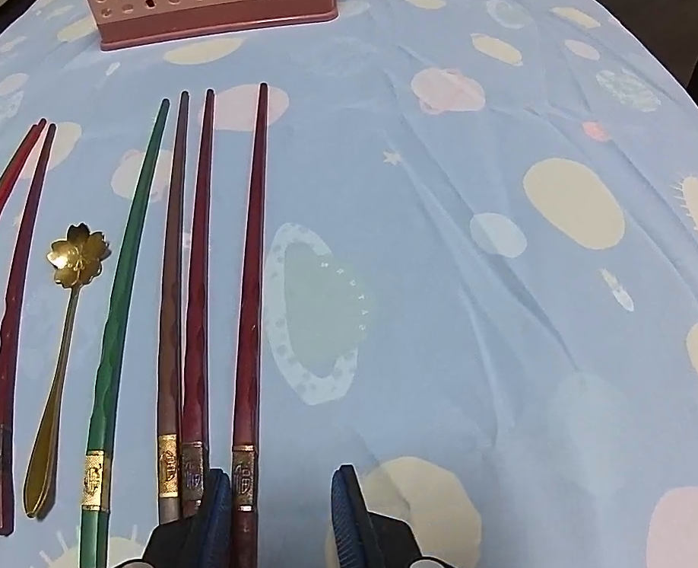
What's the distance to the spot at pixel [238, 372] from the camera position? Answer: approximately 0.147 m
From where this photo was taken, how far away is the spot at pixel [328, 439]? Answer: approximately 0.135 m
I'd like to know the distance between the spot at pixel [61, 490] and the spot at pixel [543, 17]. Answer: approximately 0.449 m
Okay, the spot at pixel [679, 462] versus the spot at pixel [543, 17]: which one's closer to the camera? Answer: the spot at pixel [679, 462]
